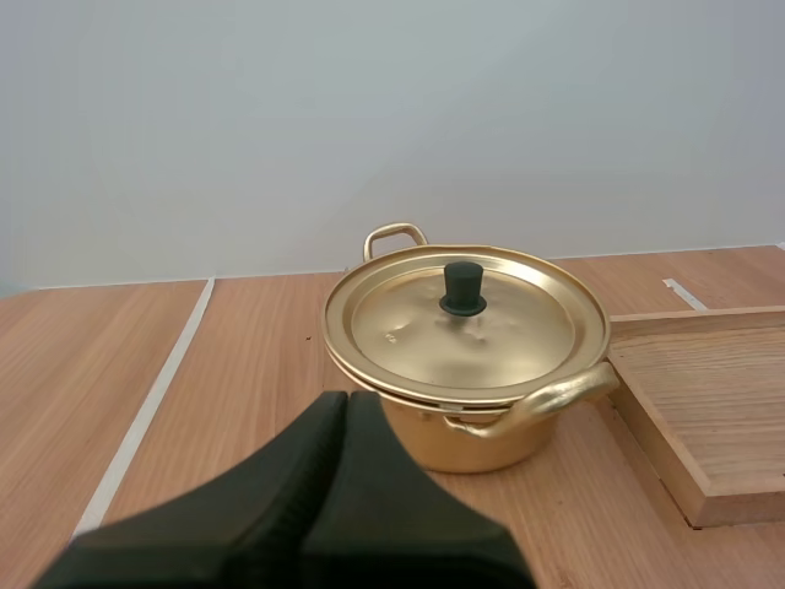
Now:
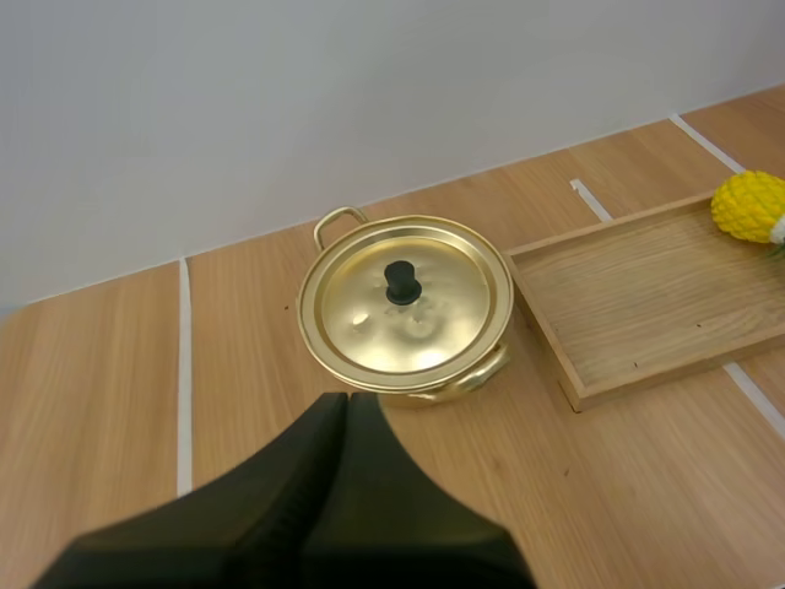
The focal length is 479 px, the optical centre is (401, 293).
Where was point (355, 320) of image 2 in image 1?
[392, 326]
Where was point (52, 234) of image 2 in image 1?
[90, 213]
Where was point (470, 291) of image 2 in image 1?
[549, 323]
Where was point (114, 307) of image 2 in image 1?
[120, 306]
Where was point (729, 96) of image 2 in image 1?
out of view
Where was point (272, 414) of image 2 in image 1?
[251, 444]
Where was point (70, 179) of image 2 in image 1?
[131, 154]
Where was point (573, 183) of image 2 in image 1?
[666, 281]
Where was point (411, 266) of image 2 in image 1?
[480, 272]
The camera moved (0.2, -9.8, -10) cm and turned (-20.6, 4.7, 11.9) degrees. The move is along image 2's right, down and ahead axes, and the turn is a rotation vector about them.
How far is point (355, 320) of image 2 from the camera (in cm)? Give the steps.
Same point in image 1: (392, 326)
Lens distortion: small
Corrected for the turn = (392, 326) rotated by (20.6, -4.7, -11.9) degrees = (340, 156)
Shift in y = 156 − 320 = -164 px
Pixels from centre = 156 − 293 = -137 px
Depth = (focal length × move down − pixels from centre × move ahead) ÷ shift = (479 × (-9.8) − (-137) × (-10)) ÷ (-164) = (-4694.2 − 1370) ÷ (-164) = -6064.2 ÷ (-164) = 37.0 cm
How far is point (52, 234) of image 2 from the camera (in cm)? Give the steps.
Same point in image 1: (90, 213)
Lens distortion: small
Corrected for the turn = (90, 213) rotated by (20.6, -4.7, -11.9) degrees = (-41, 93)
Shift in y = 93 − 234 = -141 px
Pixels from centre = 93 − 293 = -200 px
Depth = (focal length × move down − pixels from centre × move ahead) ÷ shift = (479 × (-9.8) − (-200) × (-10)) ÷ (-141) = (-4694.2 − 2000) ÷ (-141) = -6694.2 ÷ (-141) = 47.5 cm
